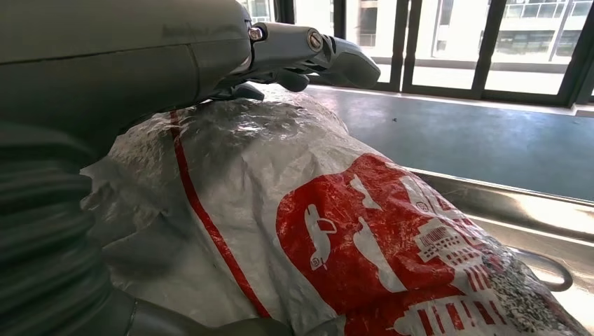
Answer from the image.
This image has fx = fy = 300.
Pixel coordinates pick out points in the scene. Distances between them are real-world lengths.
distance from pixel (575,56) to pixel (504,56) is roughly 0.30 meters
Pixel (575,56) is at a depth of 1.51 meters.
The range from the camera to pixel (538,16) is 1.53 meters.
